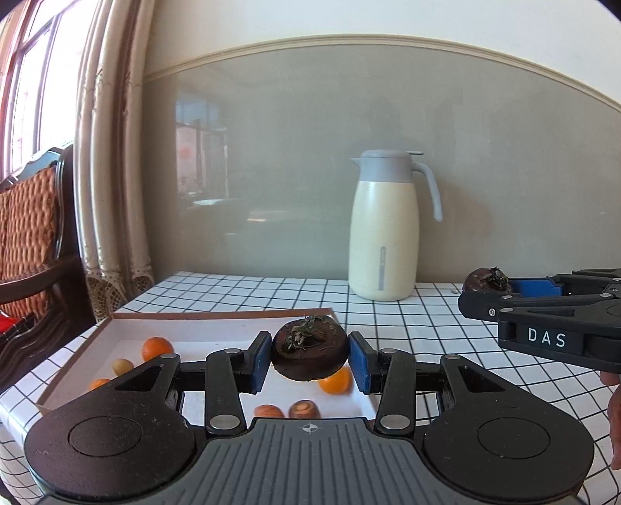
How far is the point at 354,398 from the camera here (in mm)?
283

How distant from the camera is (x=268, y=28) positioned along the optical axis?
0.529 metres

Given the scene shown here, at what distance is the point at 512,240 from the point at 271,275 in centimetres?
59.3

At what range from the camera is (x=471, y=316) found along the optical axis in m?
0.176

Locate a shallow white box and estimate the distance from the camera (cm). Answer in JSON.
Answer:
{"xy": [217, 319], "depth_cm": 38.2}

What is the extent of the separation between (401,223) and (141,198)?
1.999 ft

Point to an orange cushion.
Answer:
(27,229)

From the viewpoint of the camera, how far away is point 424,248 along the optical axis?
61.5cm

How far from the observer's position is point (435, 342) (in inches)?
15.21

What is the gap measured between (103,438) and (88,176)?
74.3cm

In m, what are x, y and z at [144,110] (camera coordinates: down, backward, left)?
(-0.436, -0.619, 0.457)

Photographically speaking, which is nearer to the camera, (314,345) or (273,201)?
(314,345)

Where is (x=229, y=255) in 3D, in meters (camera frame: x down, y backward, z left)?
(-0.031, -0.693, 0.199)

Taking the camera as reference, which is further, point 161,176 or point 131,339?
point 161,176

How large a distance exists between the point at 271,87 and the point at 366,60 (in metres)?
0.226

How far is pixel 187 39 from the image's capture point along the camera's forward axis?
0.556 m

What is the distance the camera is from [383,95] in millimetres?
538

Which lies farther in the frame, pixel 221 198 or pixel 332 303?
pixel 221 198

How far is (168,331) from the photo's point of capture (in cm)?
37.5

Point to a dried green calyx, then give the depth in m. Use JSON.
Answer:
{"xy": [305, 333], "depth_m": 0.135}
